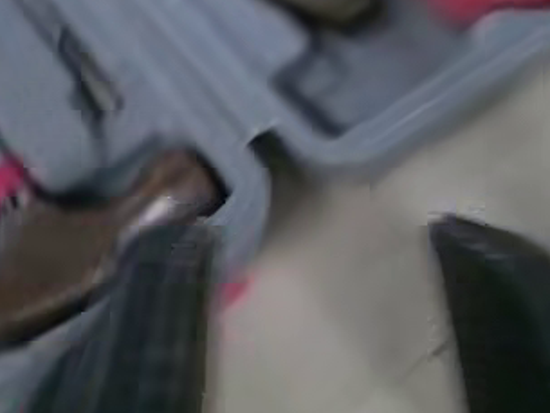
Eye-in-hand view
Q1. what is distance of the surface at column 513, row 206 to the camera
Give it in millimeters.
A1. About 161 mm

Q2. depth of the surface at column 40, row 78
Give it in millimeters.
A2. About 166 mm

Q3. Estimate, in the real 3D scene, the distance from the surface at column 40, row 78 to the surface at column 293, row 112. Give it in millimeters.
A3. About 62 mm

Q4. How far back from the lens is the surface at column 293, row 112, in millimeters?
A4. About 153 mm

